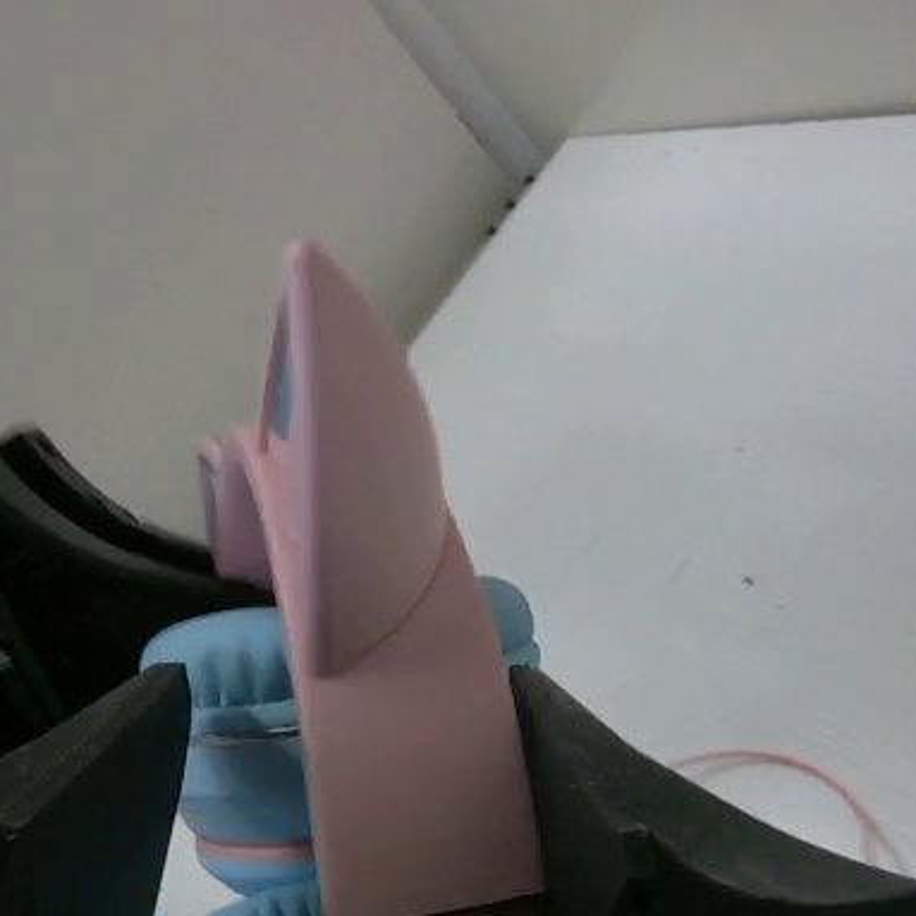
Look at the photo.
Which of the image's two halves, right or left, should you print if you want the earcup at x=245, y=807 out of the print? right
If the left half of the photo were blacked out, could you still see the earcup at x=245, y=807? no
